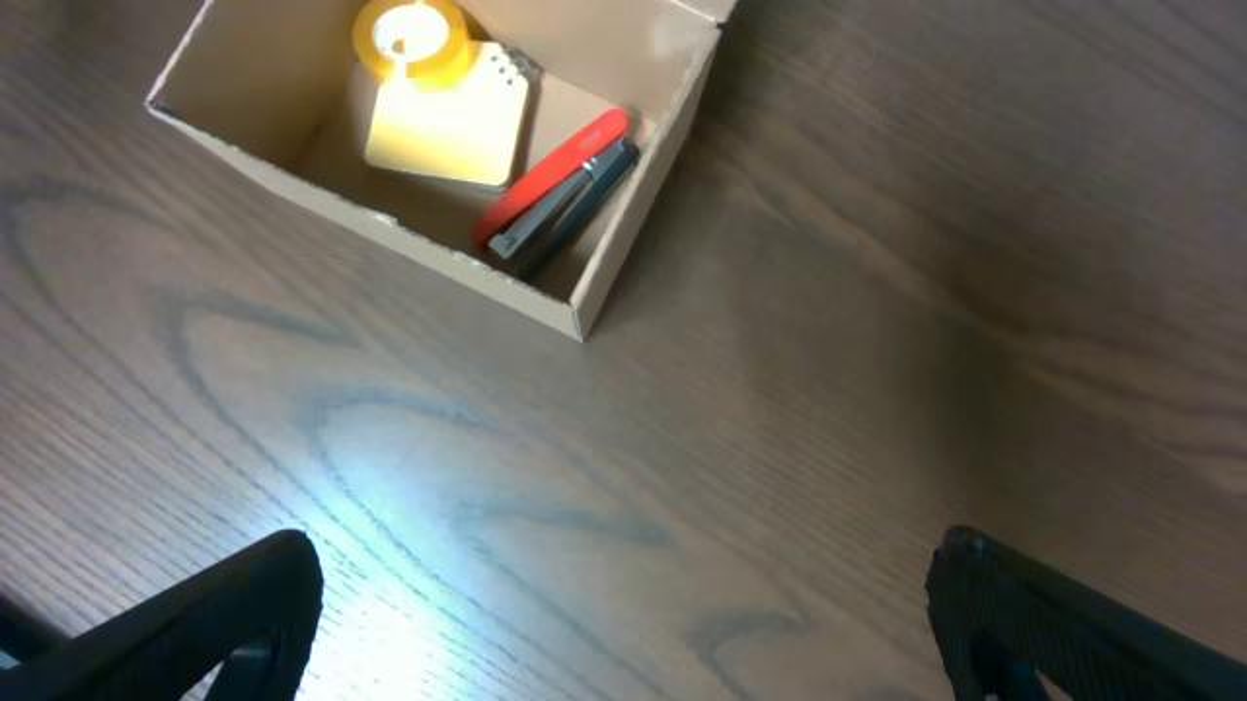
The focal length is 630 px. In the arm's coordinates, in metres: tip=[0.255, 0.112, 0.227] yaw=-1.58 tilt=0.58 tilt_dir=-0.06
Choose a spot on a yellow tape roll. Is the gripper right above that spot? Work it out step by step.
Yellow tape roll: at (414, 45)
Spot straight below the gripper: (605, 484)
Offset right in the picture ≈ -0.103 m
Offset up in the picture ≈ 0.229 m
Picture right, in the arm's axes = (cos(yaw), sin(yaw)) = (cos(-1.58), sin(-1.58)) = (-0.009, -1.000)
Picture up, in the arm's axes = (-sin(yaw), cos(yaw)) = (1.000, -0.009)
Move = offset right * picture right + offset up * picture up = -0.103 * (-0.009, -1.000) + 0.229 * (1.000, -0.009) = (0.230, 0.101) m
New position = tip + move = (0.255, 0.112) + (0.230, 0.101) = (0.485, 0.213) m
Length of the move = sqrt(0.230^2 + 0.101^2) = 0.251 m
Lined up (within 0.02 m)? 0.251 >= 0.02, so no
